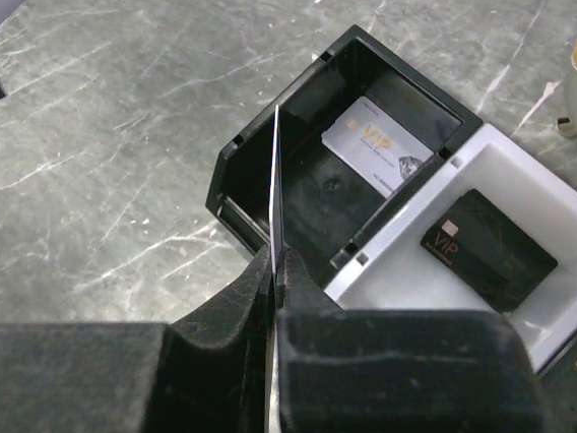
Depth of the spot at pixel <181, 161> from the viewer?
(1) 78 cm
(2) 38 cm
2

What depth would a depth sensor at the camera report for the spot at pixel <551, 225>?
(1) 14 cm
(2) 4 cm
(3) 27 cm
(4) 7 cm
3

How far back from the lens is the spot at pixel <553, 155>?
(1) 32 cm
(2) 17 cm
1

Estimate depth: the spot at pixel <293, 29>.
(1) 39 cm
(2) 18 cm
1

Distance of the spot at pixel <178, 196> from the lens?
(1) 77 cm
(2) 18 cm
(3) 37 cm
3

Find out if the spot at pixel <467, 243> is farther than 18 cm from the camera
(1) Yes
(2) No
1

Say the depth of the spot at pixel <490, 163>.
(1) 27 cm
(2) 59 cm
(3) 126 cm
1

